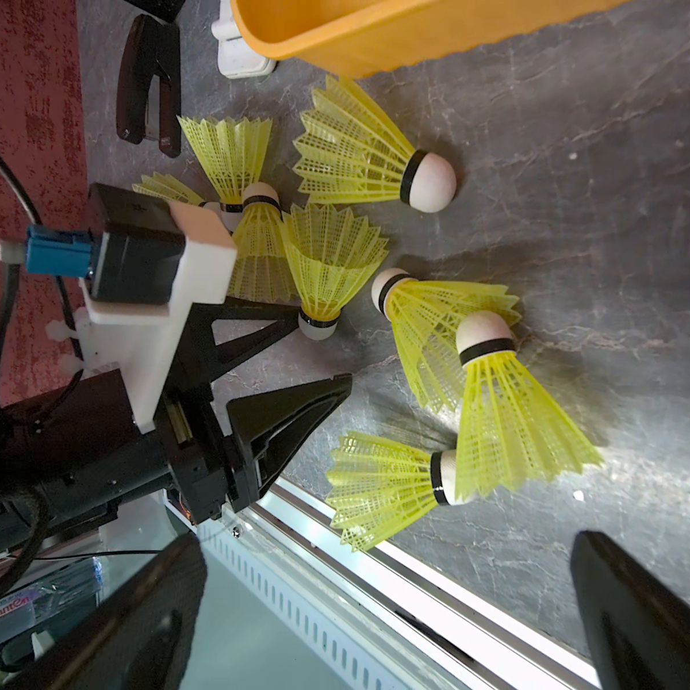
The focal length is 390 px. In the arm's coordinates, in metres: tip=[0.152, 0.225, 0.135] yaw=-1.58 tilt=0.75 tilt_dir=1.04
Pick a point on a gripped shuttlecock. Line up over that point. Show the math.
Gripped shuttlecock: at (360, 164)
Going straight down, the gripper lands at: (503, 460)
Offset right in the image ≈ -0.084 m
Offset up in the image ≈ 0.120 m
Image right, in the arm's axes = (cos(yaw), sin(yaw)) = (cos(-1.58), sin(-1.58)) = (-0.009, -1.000)
Image up, in the arm's axes = (-sin(yaw), cos(yaw)) = (1.000, -0.009)
Move = offset right · image right + offset up · image up = -0.084 · (-0.009, -1.000) + 0.120 · (1.000, -0.009) = (0.121, 0.083) m
Goal = tip + move = (0.152, 0.225) + (0.121, 0.083) = (0.273, 0.308) m
Length of the move = √(0.121² + 0.083²) = 0.147 m
Lined up before the move (within 0.02 m)? 0.147 ≥ 0.02, so no
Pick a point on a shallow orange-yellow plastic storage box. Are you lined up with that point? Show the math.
Shallow orange-yellow plastic storage box: at (353, 37)
Going straight down, the gripper lands at: (503, 460)
Offset right in the image ≈ -0.069 m
Offset up in the image ≈ 0.162 m
Image right, in the arm's axes = (cos(yaw), sin(yaw)) = (cos(-1.58), sin(-1.58)) = (-0.009, -1.000)
Image up, in the arm's axes = (-sin(yaw), cos(yaw)) = (1.000, -0.009)
Move = offset right · image right + offset up · image up = -0.069 · (-0.009, -1.000) + 0.162 · (1.000, -0.009) = (0.163, 0.068) m
Goal = tip + move = (0.152, 0.225) + (0.163, 0.068) = (0.315, 0.293) m
Length of the move = √(0.163² + 0.068²) = 0.177 m
Lined up (within 0.02 m)? 0.177 ≥ 0.02, so no
